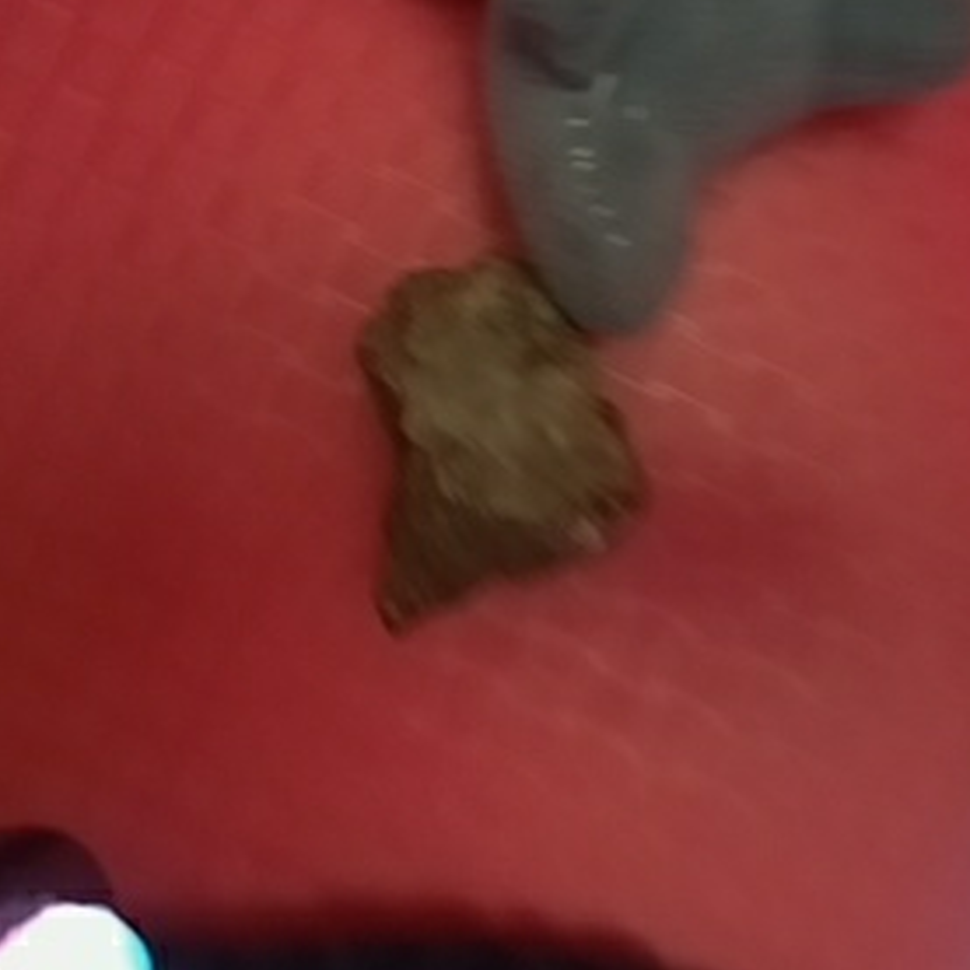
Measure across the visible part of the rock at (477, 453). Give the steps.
Physical span ≈ 3.9 cm
Opposite edges: (406, 274), (527, 577)
Span in the image = sqrt((527 - 406)^2 + (577 - 274)^2) = 326 px
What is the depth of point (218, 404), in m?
0.14
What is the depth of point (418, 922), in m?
0.15
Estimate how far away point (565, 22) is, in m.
0.12
